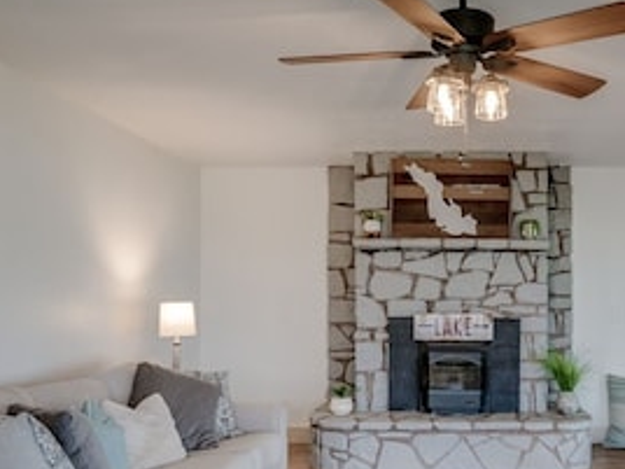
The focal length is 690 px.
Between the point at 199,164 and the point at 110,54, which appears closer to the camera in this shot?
the point at 110,54

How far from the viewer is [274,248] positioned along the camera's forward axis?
21.0 feet

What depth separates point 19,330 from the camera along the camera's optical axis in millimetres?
3936

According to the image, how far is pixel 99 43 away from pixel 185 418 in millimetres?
2001

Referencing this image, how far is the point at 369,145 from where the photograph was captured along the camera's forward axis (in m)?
5.38

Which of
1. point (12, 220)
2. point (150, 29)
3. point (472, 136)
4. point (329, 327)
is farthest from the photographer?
point (329, 327)

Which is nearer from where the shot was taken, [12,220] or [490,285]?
[12,220]

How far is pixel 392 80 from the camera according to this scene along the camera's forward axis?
365 cm

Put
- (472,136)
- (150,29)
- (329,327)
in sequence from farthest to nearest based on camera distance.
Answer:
(329,327)
(472,136)
(150,29)

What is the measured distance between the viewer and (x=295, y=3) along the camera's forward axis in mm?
2831

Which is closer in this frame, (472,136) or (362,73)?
(362,73)

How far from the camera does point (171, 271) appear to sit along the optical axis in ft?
19.4

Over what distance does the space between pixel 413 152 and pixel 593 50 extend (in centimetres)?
267

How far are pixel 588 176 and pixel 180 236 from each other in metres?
3.56

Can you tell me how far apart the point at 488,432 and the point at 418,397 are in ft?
2.59

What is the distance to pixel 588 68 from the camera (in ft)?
10.8

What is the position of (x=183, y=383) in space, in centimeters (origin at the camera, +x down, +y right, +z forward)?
(88, -72, 420)

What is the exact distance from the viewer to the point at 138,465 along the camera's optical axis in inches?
137

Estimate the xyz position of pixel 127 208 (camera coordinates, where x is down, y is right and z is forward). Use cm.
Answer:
(-16, -124, 519)

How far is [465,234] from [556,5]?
316 centimetres

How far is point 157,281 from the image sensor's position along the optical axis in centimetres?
563

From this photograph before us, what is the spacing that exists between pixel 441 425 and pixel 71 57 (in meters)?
3.35

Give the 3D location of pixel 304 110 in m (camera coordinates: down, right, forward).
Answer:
(-0.76, -0.02, 4.44)
